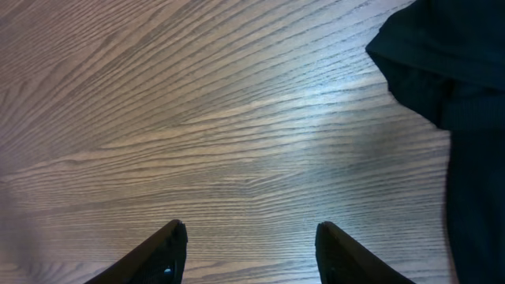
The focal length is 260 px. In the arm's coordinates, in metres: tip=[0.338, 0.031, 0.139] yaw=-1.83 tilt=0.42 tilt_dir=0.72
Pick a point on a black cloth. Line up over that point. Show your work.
Black cloth: at (435, 50)
Where the gripper would land: (308, 149)
Gap right in the image ≈ 0.083 m
Gap up in the image ≈ 0.080 m
Image right, in the arm's axes = (cos(yaw), sin(yaw)) = (cos(-1.83), sin(-1.83)) = (-0.256, -0.967)
Image up, in the arm's axes = (-sin(yaw), cos(yaw)) = (0.967, -0.256)
Move = gap right × image right + gap up × image up = 0.083 × (-0.256, -0.967) + 0.080 × (0.967, -0.256) = (0.056, -0.101) m
Goal = tip + move = (0.338, 0.031) + (0.056, -0.101) = (0.394, -0.070) m
Length of the move = √(0.056² + (-0.101)²) = 0.115 m
Lined up already (within 0.02 m)? 0.115 ≥ 0.02, so no
